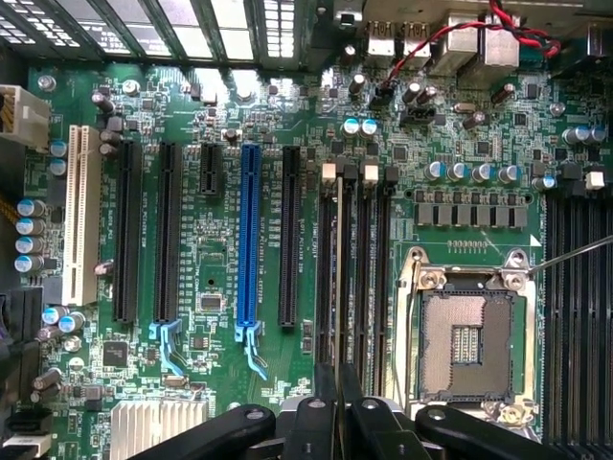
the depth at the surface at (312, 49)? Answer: Around 19.8 cm.
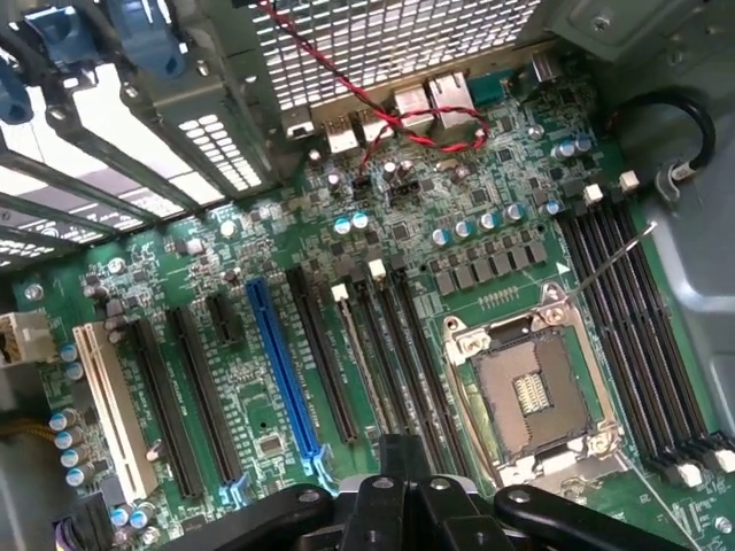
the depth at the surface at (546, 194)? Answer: Around 23.9 cm.
